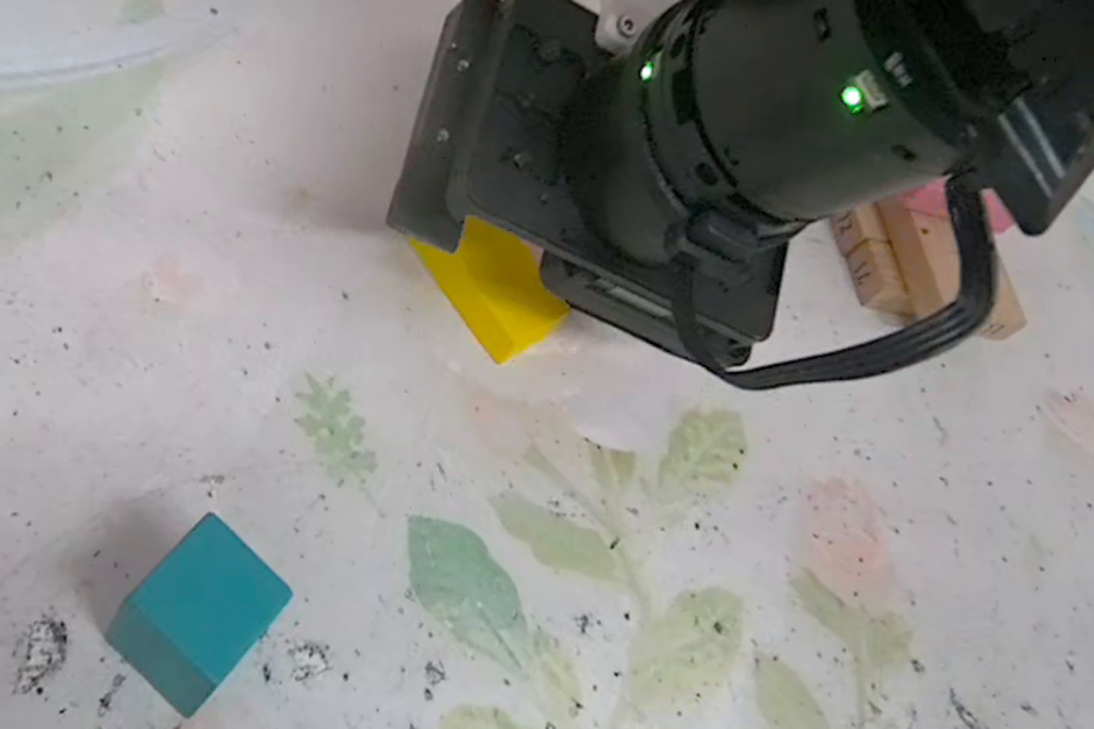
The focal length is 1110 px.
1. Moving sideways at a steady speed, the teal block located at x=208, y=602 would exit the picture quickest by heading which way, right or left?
left
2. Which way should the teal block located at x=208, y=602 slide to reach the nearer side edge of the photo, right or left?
left
